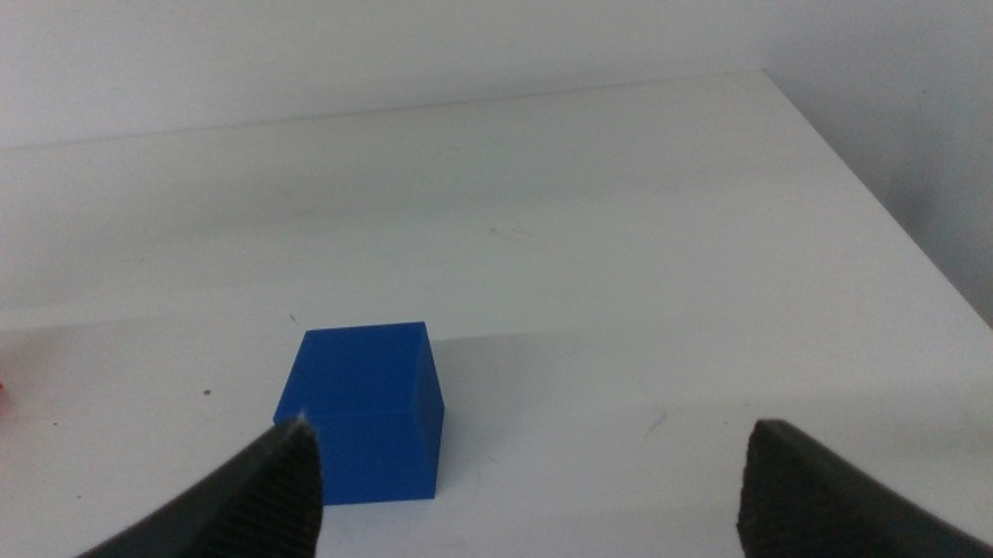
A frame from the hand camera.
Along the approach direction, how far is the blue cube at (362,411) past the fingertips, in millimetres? 116 millimetres
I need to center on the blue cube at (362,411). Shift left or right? left
